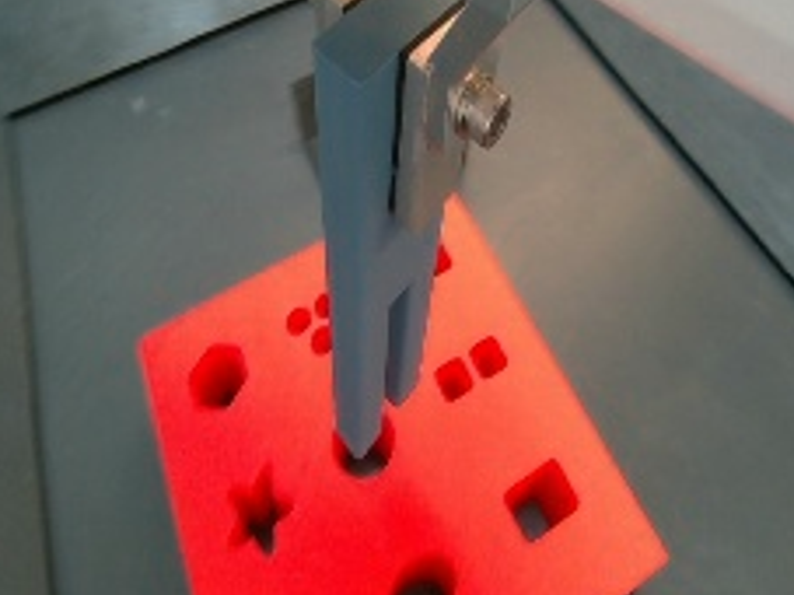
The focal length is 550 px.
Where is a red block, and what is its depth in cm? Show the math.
Pixel: (491, 523)
Edges: (193, 591), (566, 384)
Size in the image = sqrt((566 - 193)**2 + (591 - 384)**2) = 427 px
True size ~ 22.4 cm
Distance = focal length * true size / size in the image = 550 * 22.4 / 427 = 28.9 cm
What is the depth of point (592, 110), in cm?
49.2
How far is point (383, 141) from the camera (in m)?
0.131
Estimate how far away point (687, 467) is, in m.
0.349
